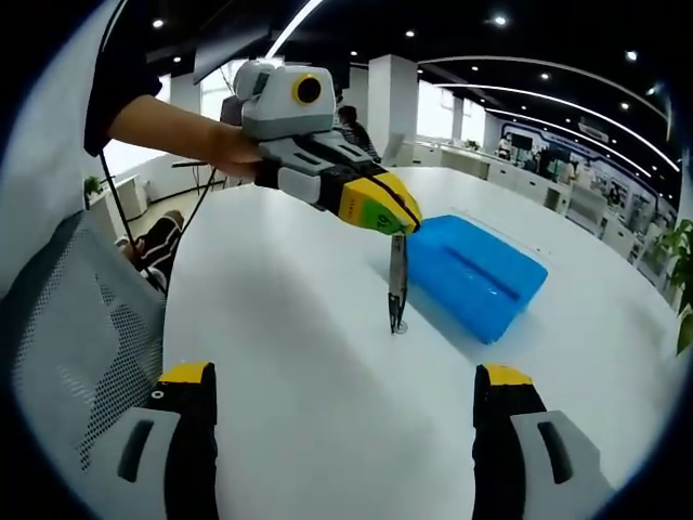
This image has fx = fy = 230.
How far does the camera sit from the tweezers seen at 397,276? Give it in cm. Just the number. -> 16.2
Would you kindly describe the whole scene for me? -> This is a wide-angle view of a white table in a bright, open office, with a blue container on the table and a gripper device holding tweezers beside it. Two gripper jaws with yellow tips appear at the bottom of the view, and a mesh chair stands at the left. Counters, windows and ceiling lights can be seen in the background.
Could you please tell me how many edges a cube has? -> Twelve edges
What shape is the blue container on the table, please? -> Roughly rectangular
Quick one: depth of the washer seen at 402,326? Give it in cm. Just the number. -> 20.2
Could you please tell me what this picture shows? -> A hand-held gripper device is holding metal tweezers over a small round object on a white table, next to a blue plastic container.
